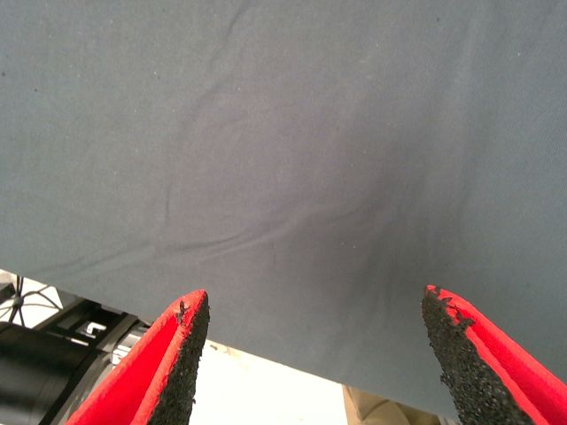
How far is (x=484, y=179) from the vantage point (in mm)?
224

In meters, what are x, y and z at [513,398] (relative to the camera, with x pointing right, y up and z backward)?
(0.040, -0.034, -0.060)

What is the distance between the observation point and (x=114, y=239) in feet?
0.803

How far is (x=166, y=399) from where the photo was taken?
0.063 metres

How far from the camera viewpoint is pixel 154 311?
0.869 ft

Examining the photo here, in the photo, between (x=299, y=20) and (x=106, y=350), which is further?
(x=106, y=350)

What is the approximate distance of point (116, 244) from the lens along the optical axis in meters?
0.246

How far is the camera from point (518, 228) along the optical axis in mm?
235

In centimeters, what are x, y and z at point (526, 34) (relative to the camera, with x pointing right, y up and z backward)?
(13.8, 10.1, -19.6)

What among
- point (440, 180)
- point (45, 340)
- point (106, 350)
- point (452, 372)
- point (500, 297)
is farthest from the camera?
point (106, 350)

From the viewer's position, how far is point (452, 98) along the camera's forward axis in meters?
0.208

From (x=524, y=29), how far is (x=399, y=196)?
0.389ft

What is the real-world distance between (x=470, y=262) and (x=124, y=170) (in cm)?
25.1

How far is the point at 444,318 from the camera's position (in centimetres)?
8.2

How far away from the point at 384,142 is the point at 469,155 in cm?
5.7

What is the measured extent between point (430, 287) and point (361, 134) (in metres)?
0.143

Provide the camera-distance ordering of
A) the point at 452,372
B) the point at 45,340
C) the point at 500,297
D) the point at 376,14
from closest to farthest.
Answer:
the point at 452,372 < the point at 376,14 < the point at 500,297 < the point at 45,340

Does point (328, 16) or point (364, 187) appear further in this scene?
point (364, 187)

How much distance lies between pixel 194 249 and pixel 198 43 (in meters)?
0.136

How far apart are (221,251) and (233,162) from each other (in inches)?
2.64

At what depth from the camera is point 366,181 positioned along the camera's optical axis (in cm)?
22.7

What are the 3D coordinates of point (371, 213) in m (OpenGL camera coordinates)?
(0.057, -0.004, -0.234)

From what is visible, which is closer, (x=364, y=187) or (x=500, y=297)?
(x=364, y=187)
